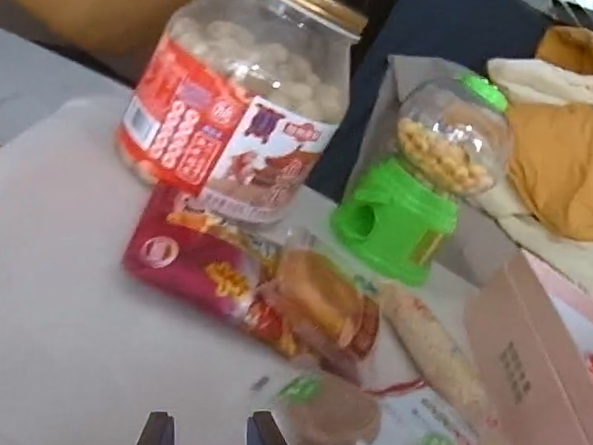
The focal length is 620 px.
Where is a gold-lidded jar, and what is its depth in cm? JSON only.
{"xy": [246, 87], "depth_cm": 31.1}
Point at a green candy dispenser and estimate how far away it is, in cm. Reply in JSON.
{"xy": [419, 178], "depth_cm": 39.6}
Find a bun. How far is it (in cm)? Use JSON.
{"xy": [324, 297], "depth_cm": 28.1}
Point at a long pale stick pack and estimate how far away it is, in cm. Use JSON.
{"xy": [431, 343], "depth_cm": 31.5}
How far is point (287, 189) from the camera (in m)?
0.356
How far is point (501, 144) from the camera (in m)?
0.380
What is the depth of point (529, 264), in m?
0.368
